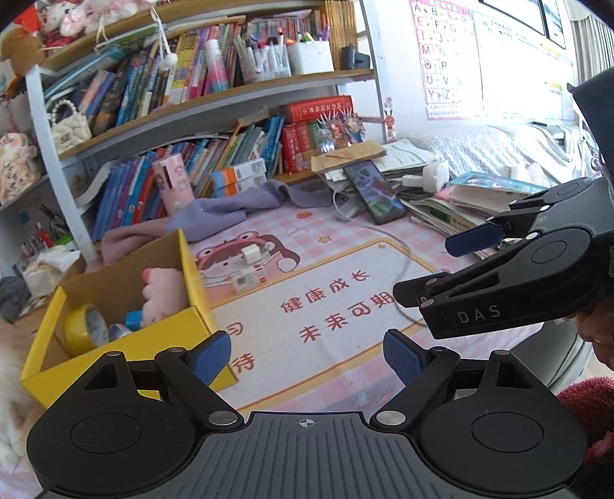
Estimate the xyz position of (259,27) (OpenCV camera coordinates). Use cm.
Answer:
(-13.9, -67.9, 59.9)

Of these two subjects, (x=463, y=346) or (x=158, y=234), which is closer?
(x=463, y=346)

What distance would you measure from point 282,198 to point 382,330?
1.643ft

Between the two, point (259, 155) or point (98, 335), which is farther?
point (259, 155)

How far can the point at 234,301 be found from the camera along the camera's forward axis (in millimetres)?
426

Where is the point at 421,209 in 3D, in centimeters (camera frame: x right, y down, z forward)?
(23.2, -11.4, 54.7)

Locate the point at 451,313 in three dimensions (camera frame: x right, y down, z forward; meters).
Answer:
(0.063, 0.022, 0.115)

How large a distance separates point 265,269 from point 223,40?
63.8 cm

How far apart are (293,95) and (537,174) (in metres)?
1.252

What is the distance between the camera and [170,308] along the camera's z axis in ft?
1.154

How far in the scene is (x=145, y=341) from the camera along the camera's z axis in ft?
0.727

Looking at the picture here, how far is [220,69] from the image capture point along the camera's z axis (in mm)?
596

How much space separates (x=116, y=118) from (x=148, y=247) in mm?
501

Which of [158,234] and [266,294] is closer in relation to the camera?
[266,294]

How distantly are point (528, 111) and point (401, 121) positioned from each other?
1.283 m

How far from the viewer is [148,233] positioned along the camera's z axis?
595mm

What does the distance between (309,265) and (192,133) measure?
629 millimetres

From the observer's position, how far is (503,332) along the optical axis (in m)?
0.289

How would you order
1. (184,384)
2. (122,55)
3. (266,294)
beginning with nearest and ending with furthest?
1. (184,384)
2. (266,294)
3. (122,55)

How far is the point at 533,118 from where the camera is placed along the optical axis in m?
1.408

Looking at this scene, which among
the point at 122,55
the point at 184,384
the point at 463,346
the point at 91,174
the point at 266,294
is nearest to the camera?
the point at 184,384

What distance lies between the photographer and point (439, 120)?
1169 mm

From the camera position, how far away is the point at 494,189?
39.3 cm
